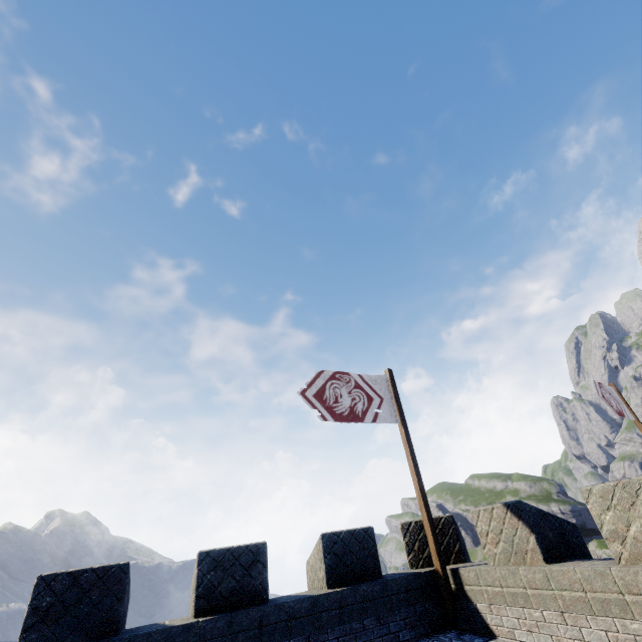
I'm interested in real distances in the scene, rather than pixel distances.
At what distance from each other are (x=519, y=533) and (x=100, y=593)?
744cm

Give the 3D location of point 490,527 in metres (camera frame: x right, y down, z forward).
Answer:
(3.42, 4.17, 6.49)

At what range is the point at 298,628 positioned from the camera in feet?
19.2

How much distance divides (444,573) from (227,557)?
4.56 metres

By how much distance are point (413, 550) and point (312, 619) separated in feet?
10.0

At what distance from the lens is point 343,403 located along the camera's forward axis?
8273 millimetres

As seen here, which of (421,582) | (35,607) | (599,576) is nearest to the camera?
(599,576)

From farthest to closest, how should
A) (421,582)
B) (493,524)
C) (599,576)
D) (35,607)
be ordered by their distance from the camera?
(421,582)
(493,524)
(35,607)
(599,576)

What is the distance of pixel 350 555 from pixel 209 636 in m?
3.05

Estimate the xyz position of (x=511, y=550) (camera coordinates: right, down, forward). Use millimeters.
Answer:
(3579, 4315, 6043)

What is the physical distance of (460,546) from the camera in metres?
7.55

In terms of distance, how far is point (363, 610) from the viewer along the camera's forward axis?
6.37 metres

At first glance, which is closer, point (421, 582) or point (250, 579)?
point (250, 579)

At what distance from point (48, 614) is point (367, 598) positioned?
18.2 feet

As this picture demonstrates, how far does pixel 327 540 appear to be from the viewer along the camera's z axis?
7098 mm

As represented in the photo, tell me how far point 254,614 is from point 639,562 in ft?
19.8

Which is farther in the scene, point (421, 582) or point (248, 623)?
point (421, 582)

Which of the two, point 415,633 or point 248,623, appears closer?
point 248,623

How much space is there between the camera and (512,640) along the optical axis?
559 centimetres

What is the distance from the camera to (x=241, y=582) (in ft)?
20.2

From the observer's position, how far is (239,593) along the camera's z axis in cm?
606

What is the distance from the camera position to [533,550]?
18.6ft

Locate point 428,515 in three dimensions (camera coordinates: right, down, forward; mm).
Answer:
(2491, 4483, 7414)
